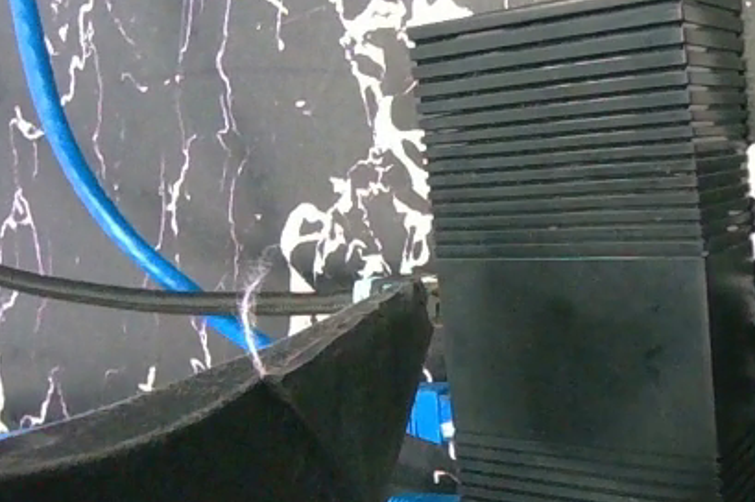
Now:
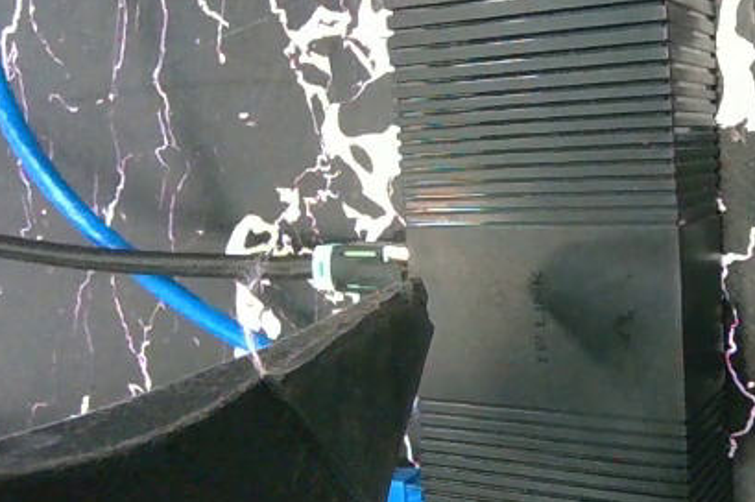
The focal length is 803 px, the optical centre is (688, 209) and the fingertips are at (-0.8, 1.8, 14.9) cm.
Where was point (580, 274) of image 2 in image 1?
[610, 301]
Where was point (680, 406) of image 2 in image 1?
[711, 436]
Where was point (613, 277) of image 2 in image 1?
[646, 306]
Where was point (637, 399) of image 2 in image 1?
[671, 431]
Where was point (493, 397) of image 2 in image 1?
[525, 430]
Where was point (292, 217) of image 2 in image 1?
[344, 208]
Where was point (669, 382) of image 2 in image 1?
[699, 412]
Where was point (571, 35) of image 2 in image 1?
[588, 62]
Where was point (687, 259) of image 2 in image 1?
[715, 287]
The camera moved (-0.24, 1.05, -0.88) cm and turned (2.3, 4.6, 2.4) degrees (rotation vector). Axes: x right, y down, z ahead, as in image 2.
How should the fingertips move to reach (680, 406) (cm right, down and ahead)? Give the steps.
In image 1: (711, 436)
Lens distortion: small
Without the rotation = (711, 436) rotated by (-2.3, -4.6, -2.4) degrees = (657, 472)
Parallax in y = 472 − 406 = 66 px
Pixels from centre = 472 − 209 = 263 px
Depth = (focal length × move down − pixels from centre × move ahead) ÷ parallax = (803 × 1.05 − 263 × (-0.88)) ÷ 66 = (843.15 − (-231.44)) ÷ 66 = 1074.59 ÷ 66 = 16.3 cm
Right of the camera = (x − centre x) × depth ÷ focal length = (680 − 688) × 16.3 ÷ 803 = -0.2 cm
Down from the camera = (y − centre y) × depth ÷ focal length = (406 − 209) × 16.3 ÷ 803 = 4.0 cm
From the fingertips = (right, down, depth) − fingertips = (-0.2, 4.0, 16.3) − (-0.8, 1.8, 14.9) = (0.6, 2.2, 1.4) cm
Between the fingers? no
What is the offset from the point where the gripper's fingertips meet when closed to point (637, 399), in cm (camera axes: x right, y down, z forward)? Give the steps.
In image 1: (671, 431)
Lens distortion: small
Without the rotation = (671, 431) rotated by (-2.3, -4.6, -2.4) degrees = (616, 469)
Parallax in y = 469 − 399 = 70 px
Pixels from centre = 469 − 209 = 260 px
Depth = (focal length × move down − pixels from centre × move ahead) ÷ parallax = (803 × 1.05 − 260 × (-0.88)) ÷ 70 = (843.15 − (-228.8)) ÷ 70 = 1071.95 ÷ 70 = 15.3 cm
Right of the camera = (x − centre x) × depth ÷ focal length = (637 − 688) × 15.3 ÷ 803 = -1.0 cm
Down from the camera = (y − centre y) × depth ÷ focal length = (399 − 209) × 15.3 ÷ 803 = 3.6 cm
From the fingertips = (right, down, depth) − fingertips = (-1.0, 3.6, 15.3) − (-0.8, 1.8, 14.9) = (-0.2, 1.8, 0.4) cm
Between the fingers? maybe
